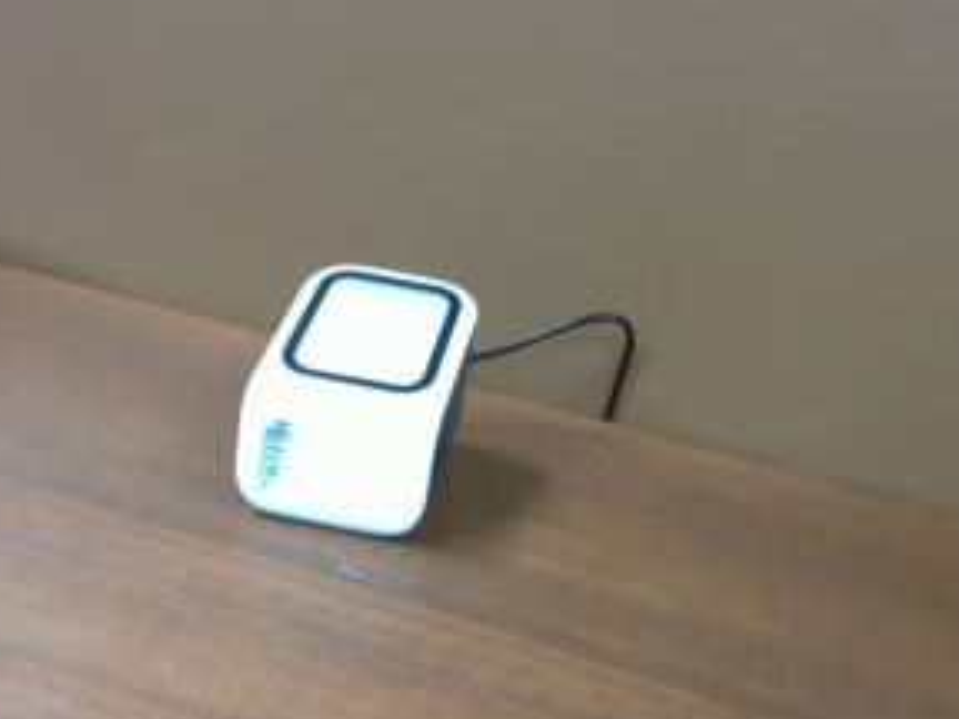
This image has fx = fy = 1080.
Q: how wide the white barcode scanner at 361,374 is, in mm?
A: 94 mm.
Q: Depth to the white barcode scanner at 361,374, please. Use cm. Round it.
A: 50 cm.
